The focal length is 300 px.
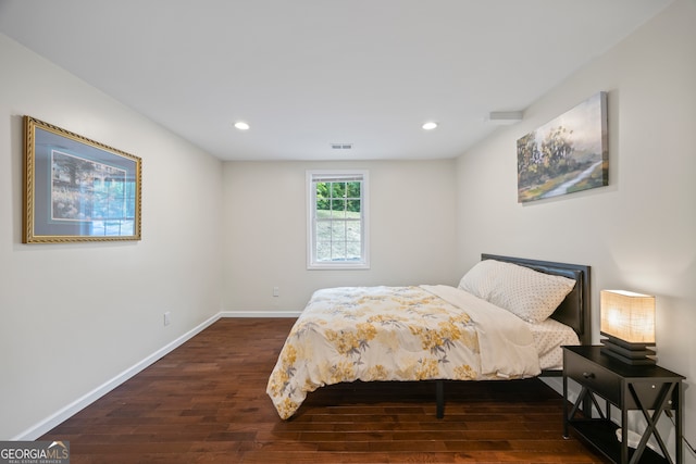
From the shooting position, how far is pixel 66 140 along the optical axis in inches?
81.0

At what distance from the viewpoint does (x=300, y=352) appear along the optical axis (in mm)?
2072

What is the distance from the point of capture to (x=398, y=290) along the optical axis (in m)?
3.23

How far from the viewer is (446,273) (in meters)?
4.52

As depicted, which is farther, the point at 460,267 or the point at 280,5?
the point at 460,267

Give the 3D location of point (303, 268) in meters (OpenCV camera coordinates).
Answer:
(-0.68, 0.57, 4.55)

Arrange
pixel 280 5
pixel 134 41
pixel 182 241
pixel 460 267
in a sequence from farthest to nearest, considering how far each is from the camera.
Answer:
pixel 460 267, pixel 182 241, pixel 134 41, pixel 280 5

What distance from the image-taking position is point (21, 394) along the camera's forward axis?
5.79 ft

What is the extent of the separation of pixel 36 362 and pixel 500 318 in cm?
309

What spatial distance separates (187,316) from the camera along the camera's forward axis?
11.8 ft

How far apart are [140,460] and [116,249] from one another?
63.7 inches

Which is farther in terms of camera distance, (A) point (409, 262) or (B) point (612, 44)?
(A) point (409, 262)

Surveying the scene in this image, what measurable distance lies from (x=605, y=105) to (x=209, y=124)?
130 inches

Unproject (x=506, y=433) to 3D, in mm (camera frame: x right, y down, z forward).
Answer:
(1024, 1302, 1912)

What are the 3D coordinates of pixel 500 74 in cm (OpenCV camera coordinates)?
(111, -115, 215)

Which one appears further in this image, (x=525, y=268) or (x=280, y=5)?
(x=525, y=268)

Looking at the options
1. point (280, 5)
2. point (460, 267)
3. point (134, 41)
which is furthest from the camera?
point (460, 267)

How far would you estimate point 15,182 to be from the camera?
1.76m

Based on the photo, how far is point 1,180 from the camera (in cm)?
169

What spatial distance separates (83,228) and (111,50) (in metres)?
1.26

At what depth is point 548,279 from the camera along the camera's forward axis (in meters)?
2.25

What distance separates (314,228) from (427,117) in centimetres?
243

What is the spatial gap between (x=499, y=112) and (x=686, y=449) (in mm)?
2605
